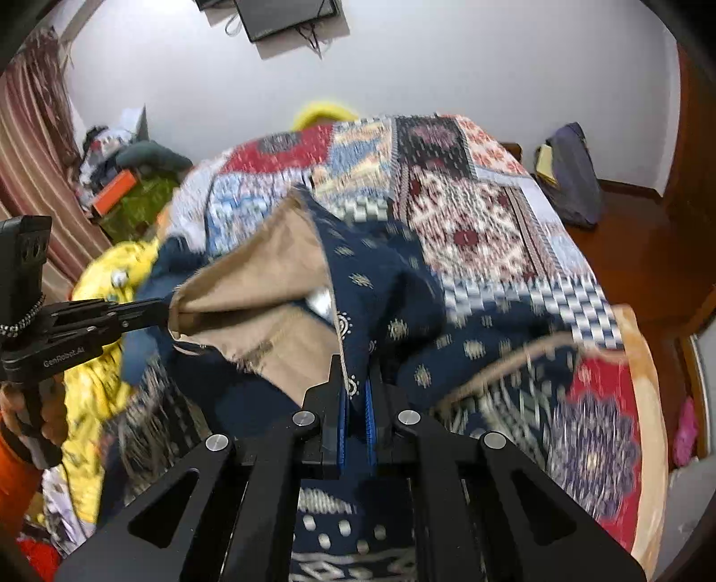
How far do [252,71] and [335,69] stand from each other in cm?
38.5

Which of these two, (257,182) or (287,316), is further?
(257,182)

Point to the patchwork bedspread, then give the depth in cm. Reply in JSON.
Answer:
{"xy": [492, 215], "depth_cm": 35.4}

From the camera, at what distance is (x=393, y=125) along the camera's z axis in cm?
47.6

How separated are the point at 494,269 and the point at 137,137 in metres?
1.765

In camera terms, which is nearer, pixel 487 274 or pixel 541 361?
pixel 541 361

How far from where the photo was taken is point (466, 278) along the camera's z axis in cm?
30.1

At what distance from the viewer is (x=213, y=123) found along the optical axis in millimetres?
1094

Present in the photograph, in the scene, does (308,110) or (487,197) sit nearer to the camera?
(487,197)

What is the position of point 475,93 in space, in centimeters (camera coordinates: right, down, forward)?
(54.4, -87.9, 86.0)

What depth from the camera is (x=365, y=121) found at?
0.536m

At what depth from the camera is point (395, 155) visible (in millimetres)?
407

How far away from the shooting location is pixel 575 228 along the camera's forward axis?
87.8cm

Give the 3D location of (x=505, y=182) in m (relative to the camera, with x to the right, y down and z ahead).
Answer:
(0.269, -0.198, 0.392)

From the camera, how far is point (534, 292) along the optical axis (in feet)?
0.817

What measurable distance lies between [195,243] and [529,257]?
1.838 feet

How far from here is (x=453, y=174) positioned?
0.406 meters

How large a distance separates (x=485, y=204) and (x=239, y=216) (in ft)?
1.425

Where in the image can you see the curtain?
[31,148]
